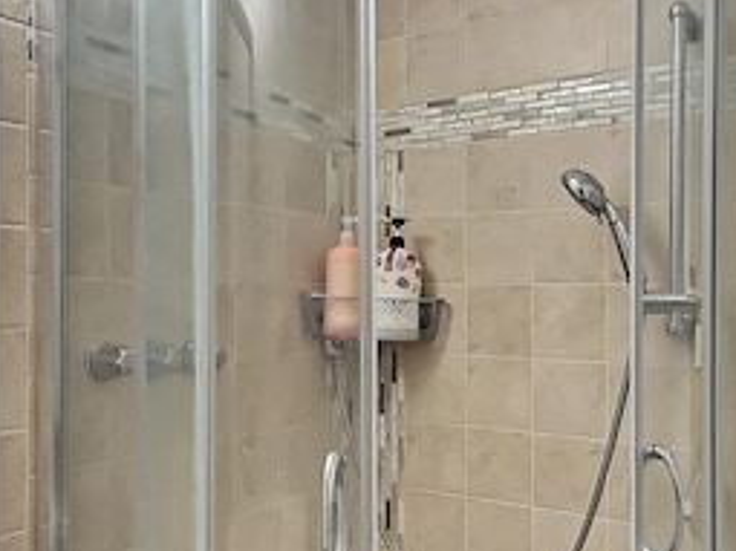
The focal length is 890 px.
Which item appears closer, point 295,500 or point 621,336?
point 295,500

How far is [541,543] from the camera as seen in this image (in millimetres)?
1939

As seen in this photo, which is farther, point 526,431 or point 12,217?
point 526,431

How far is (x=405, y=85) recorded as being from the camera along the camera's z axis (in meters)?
2.14

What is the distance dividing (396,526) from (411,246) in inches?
26.8

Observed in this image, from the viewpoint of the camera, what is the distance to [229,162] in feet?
4.10

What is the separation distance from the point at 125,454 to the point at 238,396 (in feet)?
0.80

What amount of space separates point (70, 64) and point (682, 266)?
1018 mm

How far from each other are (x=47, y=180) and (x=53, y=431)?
1.35ft

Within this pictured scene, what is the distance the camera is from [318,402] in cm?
123

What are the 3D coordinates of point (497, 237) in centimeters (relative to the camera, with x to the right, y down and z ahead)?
(29, -8, 202)

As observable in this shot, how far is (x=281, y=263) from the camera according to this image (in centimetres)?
124

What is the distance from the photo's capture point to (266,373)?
4.06 feet

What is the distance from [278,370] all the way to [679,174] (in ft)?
2.24

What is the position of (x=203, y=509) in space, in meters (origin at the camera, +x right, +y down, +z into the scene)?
(-0.24, 0.33, 1.25)

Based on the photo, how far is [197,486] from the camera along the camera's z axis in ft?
4.11

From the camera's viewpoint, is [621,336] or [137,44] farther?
[621,336]

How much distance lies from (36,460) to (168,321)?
0.37m

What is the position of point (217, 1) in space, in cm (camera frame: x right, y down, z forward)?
(-21, -38, 124)

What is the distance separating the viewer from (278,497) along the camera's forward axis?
1.23 metres

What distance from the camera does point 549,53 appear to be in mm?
1956
